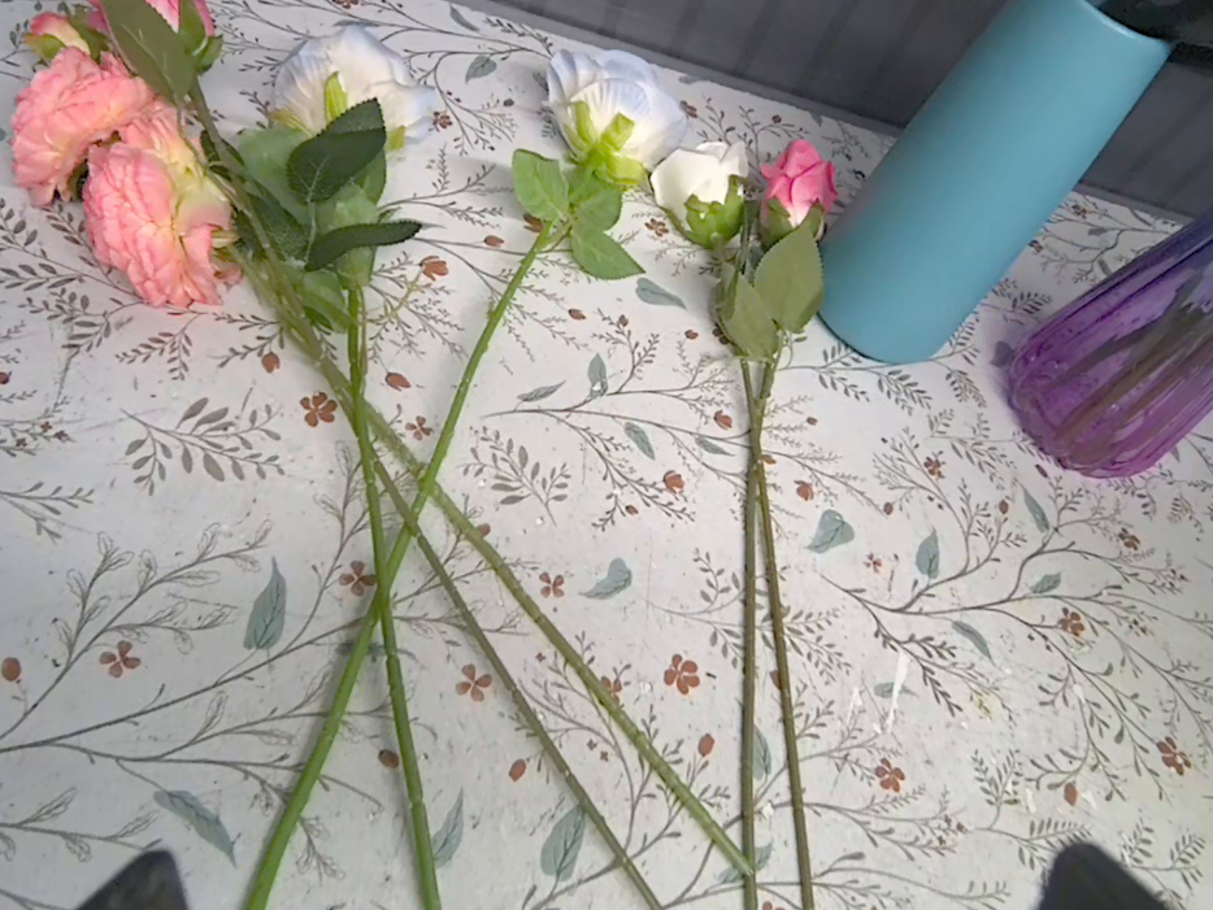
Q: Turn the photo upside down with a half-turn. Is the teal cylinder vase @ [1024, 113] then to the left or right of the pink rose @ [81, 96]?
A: left
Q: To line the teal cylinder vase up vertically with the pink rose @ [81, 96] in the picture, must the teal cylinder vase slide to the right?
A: no
